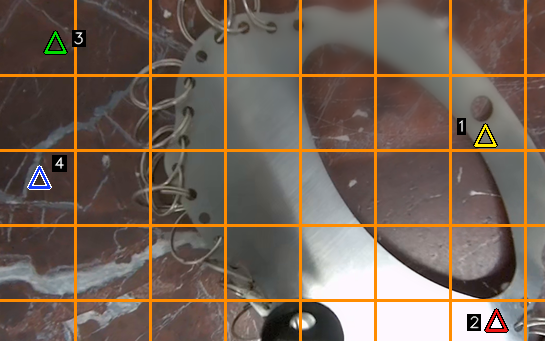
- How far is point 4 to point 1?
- I'd say 17.8 cm.
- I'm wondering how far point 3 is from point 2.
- Around 20.3 cm.
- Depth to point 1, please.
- I'd say 13.0 cm.
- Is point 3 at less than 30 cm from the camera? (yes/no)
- yes
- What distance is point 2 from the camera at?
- Close to 13.7 cm.
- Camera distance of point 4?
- Around 15.0 cm.
